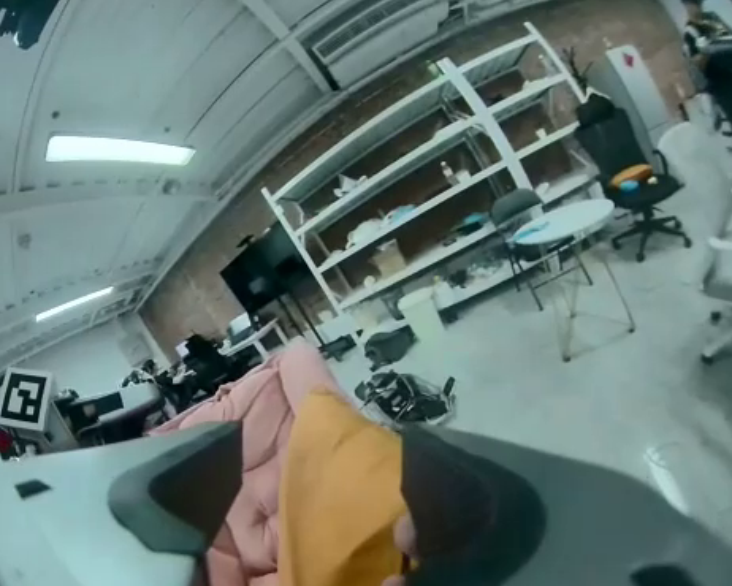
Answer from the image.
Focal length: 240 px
State how much farther from the camera the spot at (438, 225) is than the spot at (350, 235).
[1] 0.6 m
[2] 0.3 m
[2]
Which has the lower depth value, the spot at (209, 365) or the spot at (171, 132)?
[1] the spot at (209, 365)
[2] the spot at (171, 132)
[2]
I want to know how far the spot at (175, 209) is from the camera.
[1] 21.5 m
[2] 2.6 m
[3] 10.7 m
[4] 5.3 m
[2]
